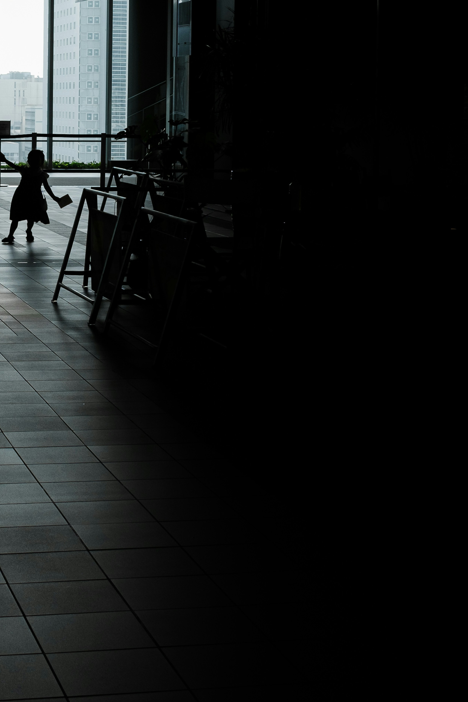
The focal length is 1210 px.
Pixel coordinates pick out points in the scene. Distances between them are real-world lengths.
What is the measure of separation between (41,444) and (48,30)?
21.0 m

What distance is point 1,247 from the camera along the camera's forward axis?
1212cm

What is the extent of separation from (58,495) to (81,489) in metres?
0.11

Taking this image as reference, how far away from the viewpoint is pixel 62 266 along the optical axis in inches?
369

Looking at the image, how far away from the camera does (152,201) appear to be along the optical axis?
8.42 metres

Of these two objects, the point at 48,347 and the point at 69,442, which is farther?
the point at 48,347

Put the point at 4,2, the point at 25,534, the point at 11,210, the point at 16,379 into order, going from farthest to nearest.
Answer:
the point at 4,2, the point at 11,210, the point at 16,379, the point at 25,534

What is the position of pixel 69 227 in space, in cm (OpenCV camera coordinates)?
(-197, -148, 1447)

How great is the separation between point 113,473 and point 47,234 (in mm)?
9286

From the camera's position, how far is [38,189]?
12.6 meters

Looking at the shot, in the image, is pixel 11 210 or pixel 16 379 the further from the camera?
pixel 11 210

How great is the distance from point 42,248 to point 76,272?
2773 mm

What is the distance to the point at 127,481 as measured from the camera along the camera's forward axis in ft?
15.1

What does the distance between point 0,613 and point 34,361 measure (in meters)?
3.48

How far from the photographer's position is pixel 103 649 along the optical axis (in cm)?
315

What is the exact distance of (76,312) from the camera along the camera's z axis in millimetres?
8454

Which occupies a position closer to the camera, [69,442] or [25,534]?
[25,534]

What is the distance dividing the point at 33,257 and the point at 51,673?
342 inches

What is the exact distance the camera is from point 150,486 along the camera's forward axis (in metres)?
4.55

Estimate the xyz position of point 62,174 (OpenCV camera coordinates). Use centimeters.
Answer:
(-341, -352, 2394)

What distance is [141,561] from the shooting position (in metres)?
3.79

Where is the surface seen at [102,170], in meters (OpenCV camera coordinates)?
(-2.05, -2.80, 18.73)

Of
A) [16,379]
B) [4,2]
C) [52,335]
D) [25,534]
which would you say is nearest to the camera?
[25,534]
